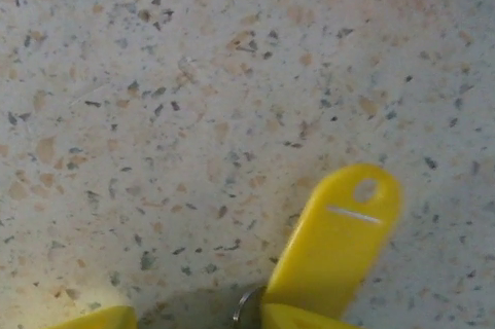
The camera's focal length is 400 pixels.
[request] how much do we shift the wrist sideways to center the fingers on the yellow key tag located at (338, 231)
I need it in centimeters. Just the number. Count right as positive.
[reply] 3.2
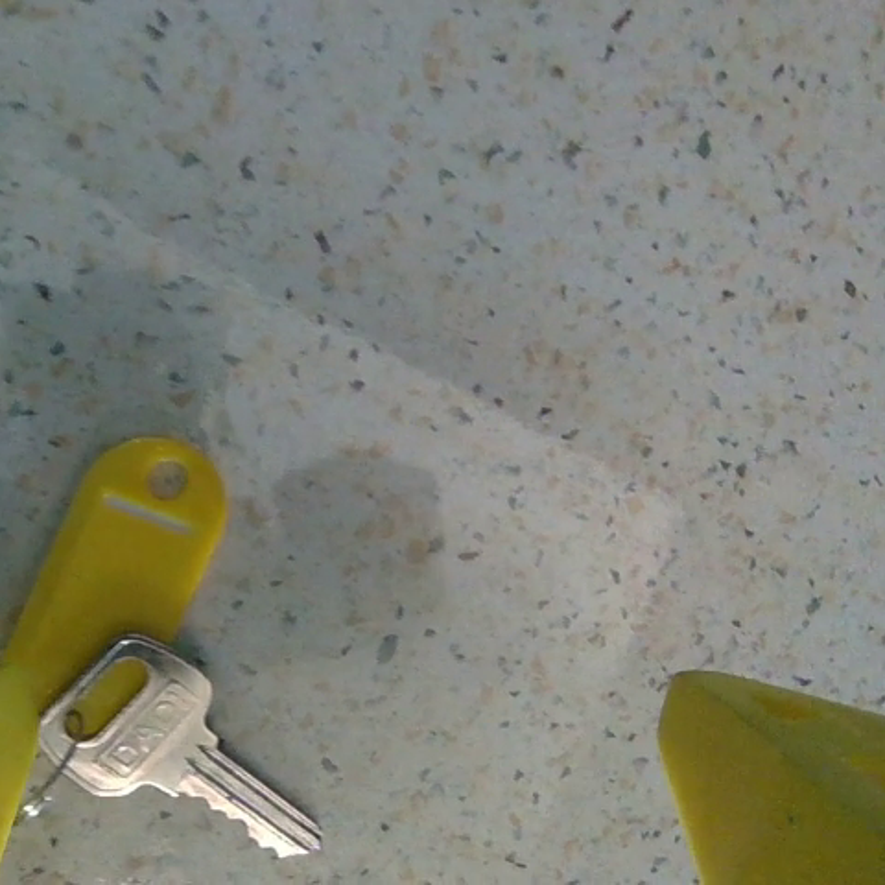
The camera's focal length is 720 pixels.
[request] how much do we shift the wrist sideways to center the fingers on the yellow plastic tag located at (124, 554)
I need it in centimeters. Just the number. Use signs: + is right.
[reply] -3.3
